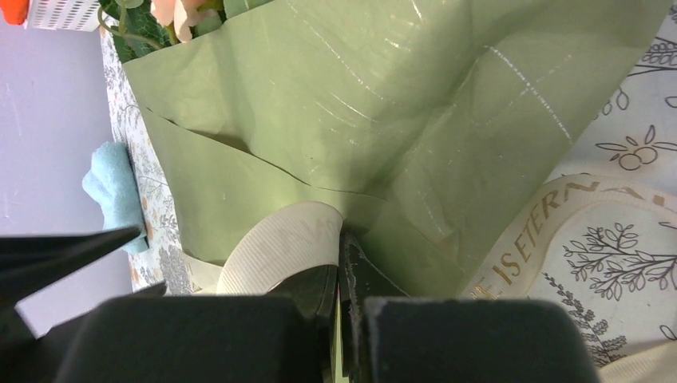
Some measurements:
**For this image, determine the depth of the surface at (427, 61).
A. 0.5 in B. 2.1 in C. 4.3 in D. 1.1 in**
C

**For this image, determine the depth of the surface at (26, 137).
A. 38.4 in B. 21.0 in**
B

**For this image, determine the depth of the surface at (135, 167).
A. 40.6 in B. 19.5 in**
B

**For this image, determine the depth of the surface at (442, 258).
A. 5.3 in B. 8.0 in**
A

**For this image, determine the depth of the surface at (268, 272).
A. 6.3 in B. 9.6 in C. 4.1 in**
C

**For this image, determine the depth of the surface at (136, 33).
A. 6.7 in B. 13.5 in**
A

